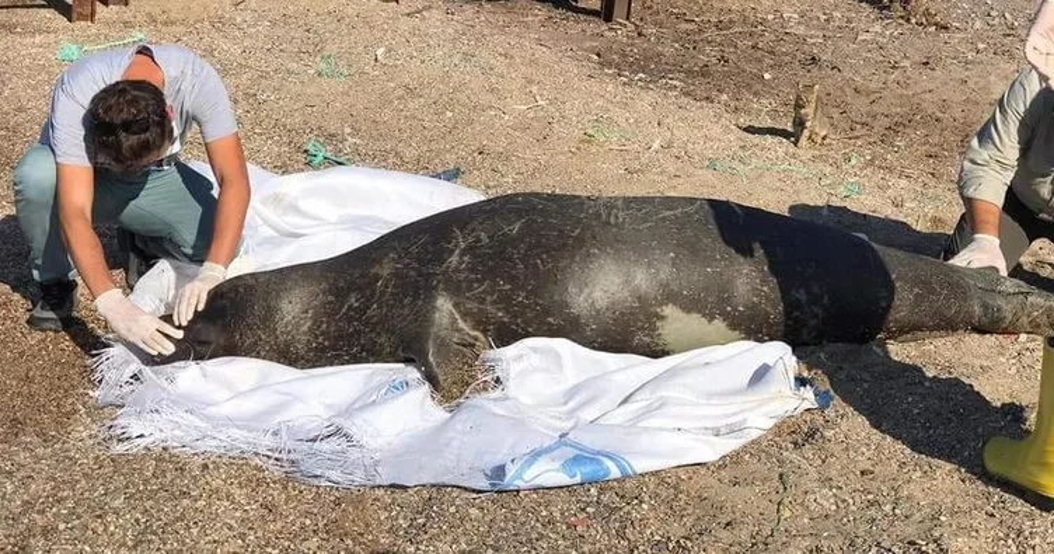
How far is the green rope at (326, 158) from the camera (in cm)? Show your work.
Endpoints: (311, 140), (347, 165)
Actual size ≈ 24.8 cm
Apparent size = √((347 − 311)² + (165 − 140)²) = 44 px
Focal length ≈ 1190 px
Distance = focal length × actual size / apparent size = 1190 × 24.8 / 44 = 670.7 cm
